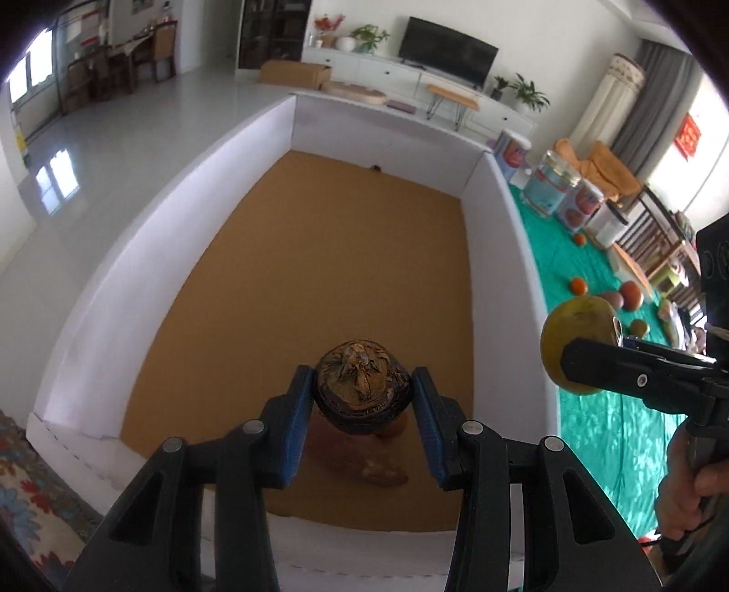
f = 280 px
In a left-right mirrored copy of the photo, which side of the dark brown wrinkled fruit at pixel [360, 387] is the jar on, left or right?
left
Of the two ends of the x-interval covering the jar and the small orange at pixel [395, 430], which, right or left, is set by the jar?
right
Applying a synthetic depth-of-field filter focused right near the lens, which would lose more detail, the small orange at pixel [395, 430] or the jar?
the jar
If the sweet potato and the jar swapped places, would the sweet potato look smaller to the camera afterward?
yes
